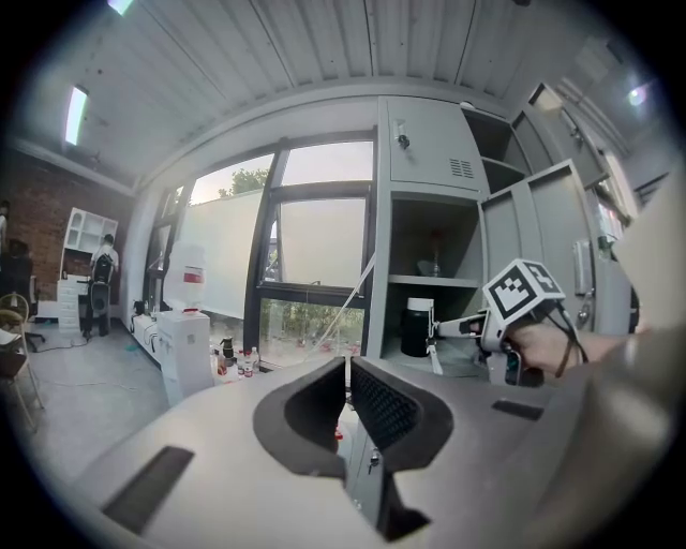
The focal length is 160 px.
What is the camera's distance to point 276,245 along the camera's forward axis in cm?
134.2

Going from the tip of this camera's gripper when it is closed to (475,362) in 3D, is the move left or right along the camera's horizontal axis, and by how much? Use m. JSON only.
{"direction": "right", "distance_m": 0.314}

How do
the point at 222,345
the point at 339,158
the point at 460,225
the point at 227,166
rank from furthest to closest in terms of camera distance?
the point at 227,166
the point at 339,158
the point at 222,345
the point at 460,225

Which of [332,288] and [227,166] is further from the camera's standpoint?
[227,166]

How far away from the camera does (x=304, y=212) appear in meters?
1.304

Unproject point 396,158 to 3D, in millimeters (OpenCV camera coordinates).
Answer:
(144, -333, 383)

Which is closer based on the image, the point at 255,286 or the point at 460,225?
the point at 460,225

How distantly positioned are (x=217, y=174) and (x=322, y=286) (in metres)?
2.109

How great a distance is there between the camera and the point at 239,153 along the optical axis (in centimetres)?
147.8

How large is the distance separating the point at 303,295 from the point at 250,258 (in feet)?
1.831

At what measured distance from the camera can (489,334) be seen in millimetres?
162

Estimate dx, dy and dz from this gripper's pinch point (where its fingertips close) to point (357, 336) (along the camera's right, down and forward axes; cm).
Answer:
(8.7, 38.1, 102.7)

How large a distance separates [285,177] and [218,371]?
5.766 ft

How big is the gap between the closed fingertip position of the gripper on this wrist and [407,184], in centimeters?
42.1

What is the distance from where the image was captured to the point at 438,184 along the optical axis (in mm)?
356

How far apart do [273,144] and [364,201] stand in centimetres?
127.2

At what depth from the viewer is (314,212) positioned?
1.285 meters

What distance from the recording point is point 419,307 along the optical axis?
15.69 inches

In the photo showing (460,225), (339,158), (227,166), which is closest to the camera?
(460,225)

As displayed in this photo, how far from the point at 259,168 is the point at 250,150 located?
40.5 centimetres

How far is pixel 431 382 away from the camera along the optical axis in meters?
0.063

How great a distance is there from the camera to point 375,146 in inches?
46.45

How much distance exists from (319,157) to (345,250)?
38.15 inches

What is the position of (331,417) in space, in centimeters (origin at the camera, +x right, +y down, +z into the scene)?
(-0.8, 8.8, 8.2)

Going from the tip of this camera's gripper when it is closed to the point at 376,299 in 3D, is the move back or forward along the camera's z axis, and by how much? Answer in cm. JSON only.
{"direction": "forward", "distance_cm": 24.8}

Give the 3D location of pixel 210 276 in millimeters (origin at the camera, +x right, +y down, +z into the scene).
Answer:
(-1376, -6, 1387)

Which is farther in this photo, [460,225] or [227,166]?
[227,166]
